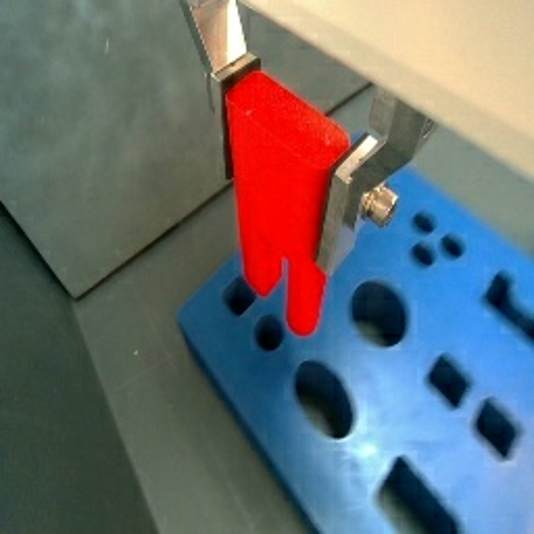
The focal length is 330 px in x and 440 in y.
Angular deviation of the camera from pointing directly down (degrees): 36
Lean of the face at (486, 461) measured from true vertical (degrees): 89
